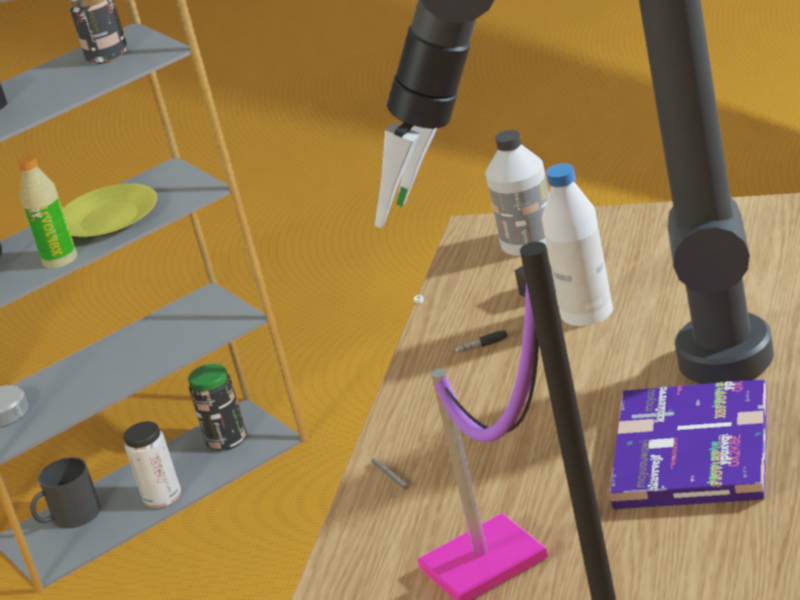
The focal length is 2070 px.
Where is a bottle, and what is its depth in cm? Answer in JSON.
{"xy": [575, 251], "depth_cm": 228.9}
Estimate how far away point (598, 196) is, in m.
4.364
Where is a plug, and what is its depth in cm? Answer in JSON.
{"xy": [485, 340], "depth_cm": 233.7}
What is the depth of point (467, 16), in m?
1.984
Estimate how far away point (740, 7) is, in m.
5.028
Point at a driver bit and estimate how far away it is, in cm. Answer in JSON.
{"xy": [389, 473], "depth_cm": 215.9}
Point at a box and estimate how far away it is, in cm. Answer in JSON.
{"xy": [690, 445], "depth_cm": 206.6}
